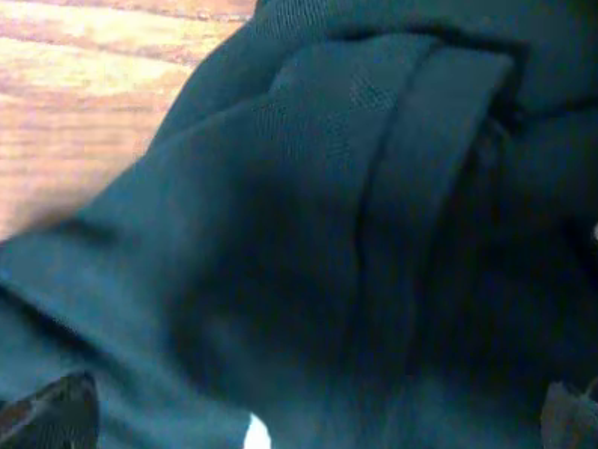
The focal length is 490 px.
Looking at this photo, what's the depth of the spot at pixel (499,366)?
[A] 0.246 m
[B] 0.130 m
[B]

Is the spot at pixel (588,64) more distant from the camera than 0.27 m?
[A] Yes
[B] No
[B]

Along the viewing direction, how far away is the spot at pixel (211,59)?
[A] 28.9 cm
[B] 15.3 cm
[B]

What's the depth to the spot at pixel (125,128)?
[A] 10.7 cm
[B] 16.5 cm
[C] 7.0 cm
[B]

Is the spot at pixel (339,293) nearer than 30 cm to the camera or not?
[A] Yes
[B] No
[A]

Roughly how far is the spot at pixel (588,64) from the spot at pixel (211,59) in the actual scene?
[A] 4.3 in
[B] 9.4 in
[A]

